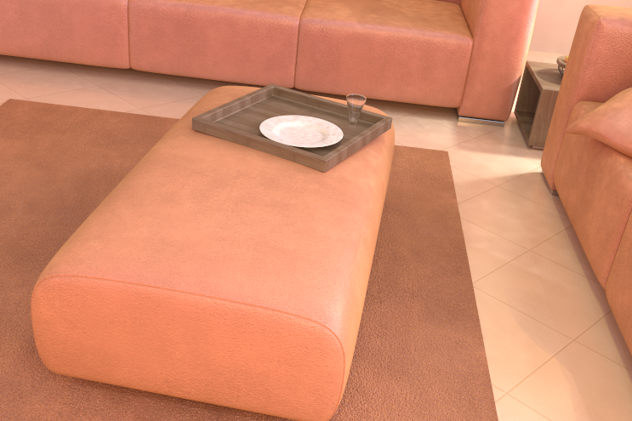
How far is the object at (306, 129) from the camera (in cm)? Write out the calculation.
Endpoints: (259, 128), (343, 135)
Real size ≈ 24.1 cm
Apparent size = √((343 - 259)² + (135 - 128)²) = 84 px
Focal length ≈ 750 px
Distance from the camera = focal length × real size / apparent size = 750 × 24.1 / 84 = 215.2 cm
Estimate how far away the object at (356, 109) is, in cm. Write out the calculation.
Endpoints: (354, 93), (354, 125)
Real size ≈ 9.5 cm
Apparent size = 125 - 93 = 32 px
Distance from the camera = focal length × real size / apparent size = 750 × 9.5 / 32 = 222.7 cm
